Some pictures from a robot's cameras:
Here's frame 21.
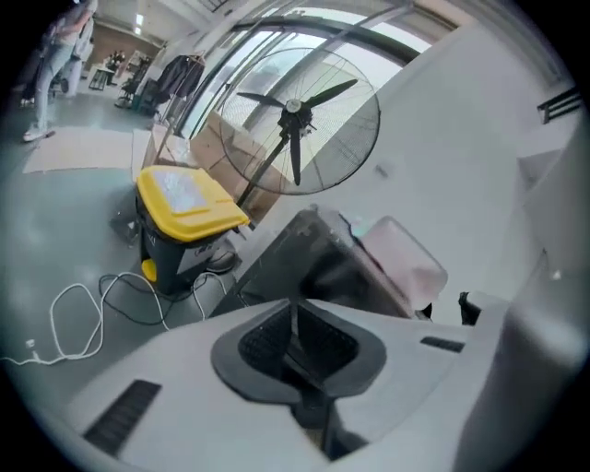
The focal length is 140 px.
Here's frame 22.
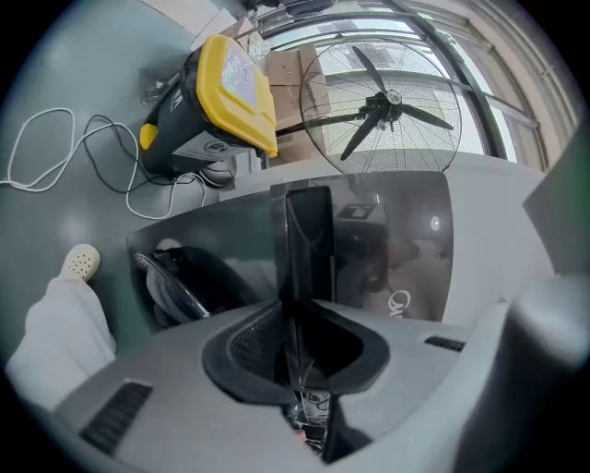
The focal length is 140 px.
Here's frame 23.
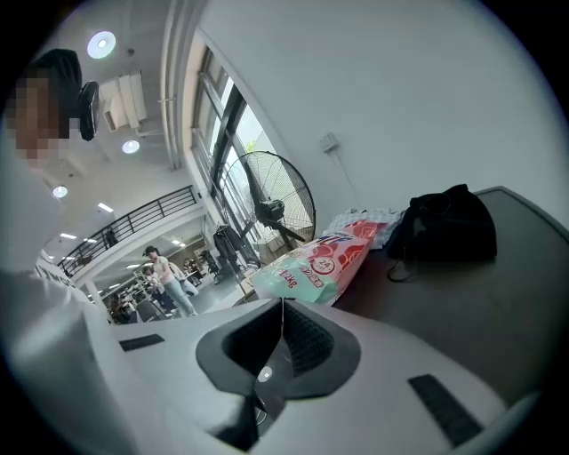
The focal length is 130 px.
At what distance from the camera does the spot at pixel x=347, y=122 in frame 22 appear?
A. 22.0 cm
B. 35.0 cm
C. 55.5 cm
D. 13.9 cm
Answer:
C. 55.5 cm
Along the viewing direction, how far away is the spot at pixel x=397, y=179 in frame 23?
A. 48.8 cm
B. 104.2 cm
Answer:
A. 48.8 cm
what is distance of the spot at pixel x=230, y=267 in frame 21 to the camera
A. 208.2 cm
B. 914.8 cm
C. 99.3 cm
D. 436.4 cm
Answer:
C. 99.3 cm
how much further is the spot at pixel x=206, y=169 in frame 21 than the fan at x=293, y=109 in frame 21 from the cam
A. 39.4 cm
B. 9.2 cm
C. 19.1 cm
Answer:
A. 39.4 cm
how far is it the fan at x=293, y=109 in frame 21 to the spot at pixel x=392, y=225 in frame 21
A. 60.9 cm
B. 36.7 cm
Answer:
A. 60.9 cm
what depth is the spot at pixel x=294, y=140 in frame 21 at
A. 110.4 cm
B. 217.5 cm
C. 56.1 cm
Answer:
C. 56.1 cm
